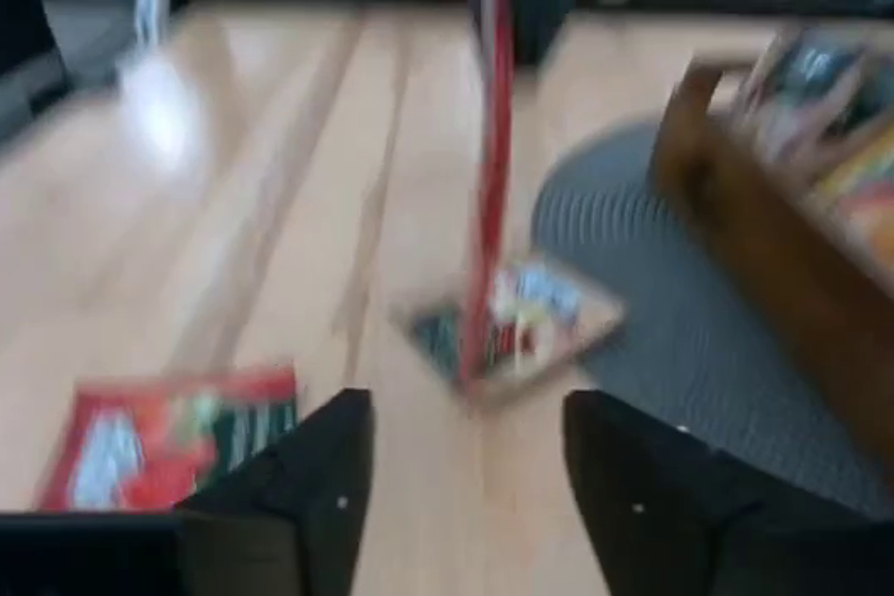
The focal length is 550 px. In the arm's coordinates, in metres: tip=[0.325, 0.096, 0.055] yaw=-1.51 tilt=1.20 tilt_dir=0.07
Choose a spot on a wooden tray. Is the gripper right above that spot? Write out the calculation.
Wooden tray: pixel (862, 331)
Where the gripper would land: (454, 563)
Gap right in the image ≈ 0.136 m
Gap up in the image ≈ 0.061 m
Image right, in the arm's axes = (cos(yaw), sin(yaw)) = (cos(-1.51), sin(-1.51)) = (0.061, -0.998)
Image up, in the arm's axes = (-sin(yaw), cos(yaw)) = (0.998, 0.061)
Move = gap right · image right + gap up · image up = 0.136 · (0.061, -0.998) + 0.061 · (0.998, 0.061) = (0.069, -0.132) m
Goal = tip + move = (0.325, 0.096) + (0.069, -0.132) = (0.394, -0.036) m
Length of the move = √(0.069² + (-0.132)²) = 0.149 m
Lined up (within 0.02 m)? 0.149 ≥ 0.02, so no
